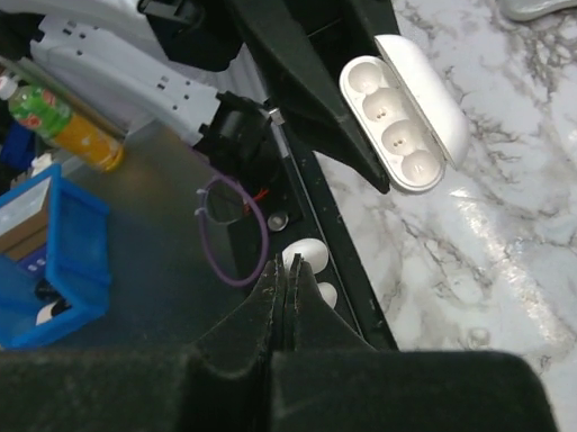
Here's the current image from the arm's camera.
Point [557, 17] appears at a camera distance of 545mm.
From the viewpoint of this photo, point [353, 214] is 562mm away.
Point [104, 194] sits 804mm from the camera.
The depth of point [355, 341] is 83mm.
